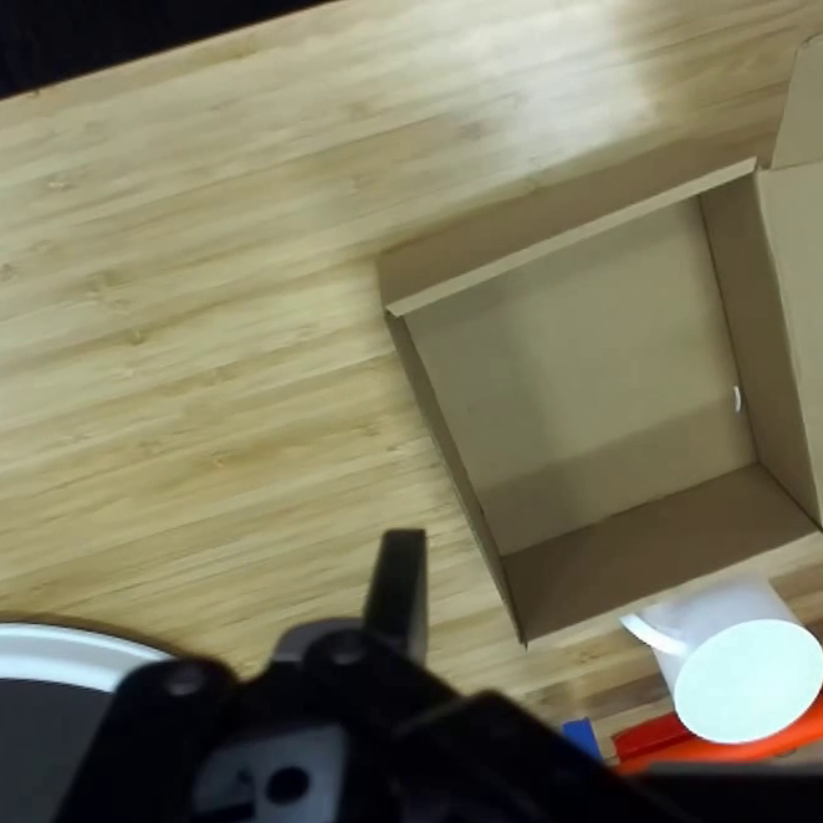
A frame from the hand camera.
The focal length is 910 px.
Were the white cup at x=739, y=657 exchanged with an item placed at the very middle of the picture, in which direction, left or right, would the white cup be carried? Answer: left
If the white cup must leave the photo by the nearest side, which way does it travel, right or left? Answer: right
